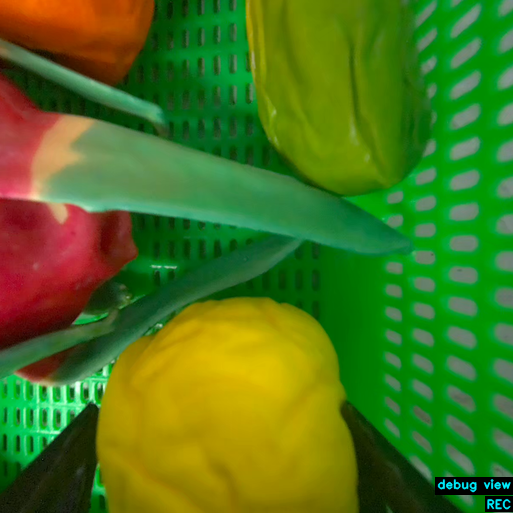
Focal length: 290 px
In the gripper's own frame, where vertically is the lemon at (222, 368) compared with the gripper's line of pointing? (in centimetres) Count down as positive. -3.0
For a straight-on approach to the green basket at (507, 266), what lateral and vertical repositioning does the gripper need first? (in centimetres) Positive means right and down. 6.2, -5.8
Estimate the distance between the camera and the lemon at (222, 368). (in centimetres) 7.3
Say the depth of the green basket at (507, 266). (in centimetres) 6.0
